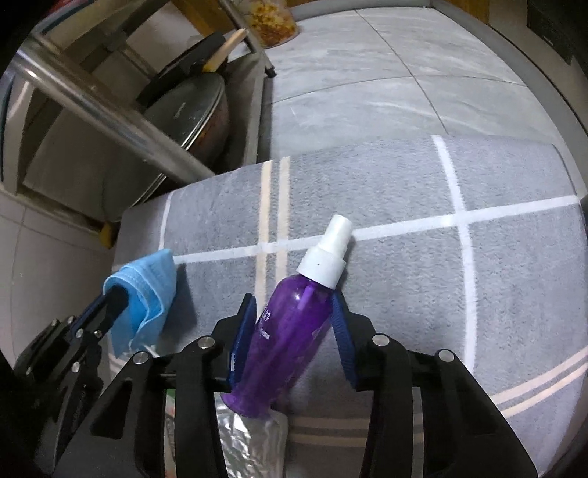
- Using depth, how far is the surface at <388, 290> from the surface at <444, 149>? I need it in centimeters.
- approx 10.5 cm
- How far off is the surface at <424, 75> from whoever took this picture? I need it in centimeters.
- That's 40.3 cm.
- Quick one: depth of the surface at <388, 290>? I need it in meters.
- Estimated at 0.118 m.
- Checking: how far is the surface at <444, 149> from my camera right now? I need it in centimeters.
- Somewhere near 12.3 cm.
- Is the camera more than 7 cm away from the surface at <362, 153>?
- Yes
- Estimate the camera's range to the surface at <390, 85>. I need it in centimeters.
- Estimated at 42.8 cm.
